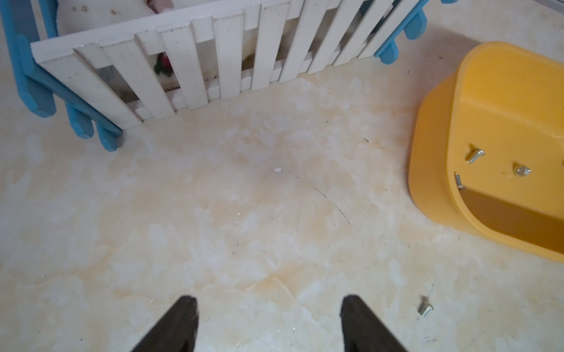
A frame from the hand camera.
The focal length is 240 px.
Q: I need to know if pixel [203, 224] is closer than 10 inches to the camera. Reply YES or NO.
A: YES
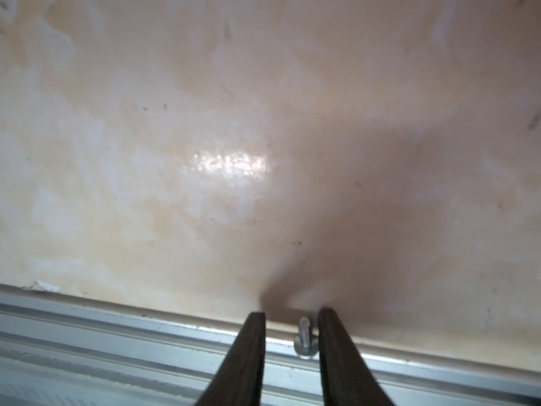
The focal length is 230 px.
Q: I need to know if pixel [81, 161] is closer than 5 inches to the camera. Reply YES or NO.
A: YES
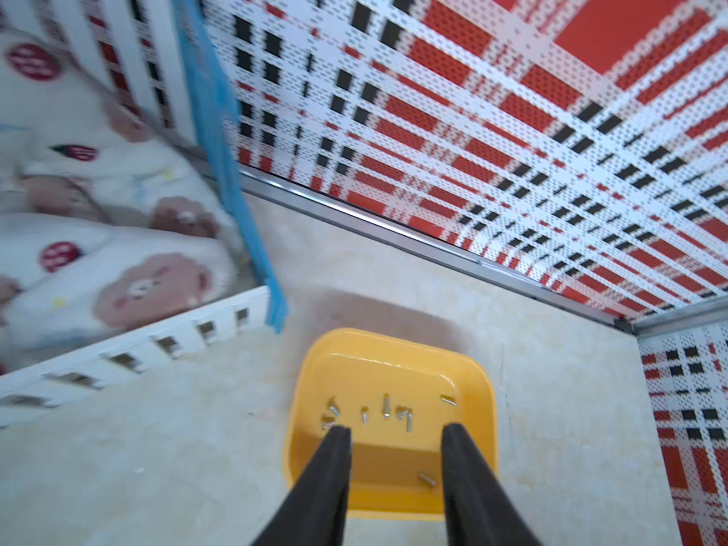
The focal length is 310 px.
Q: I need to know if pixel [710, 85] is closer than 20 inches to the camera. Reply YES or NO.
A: YES
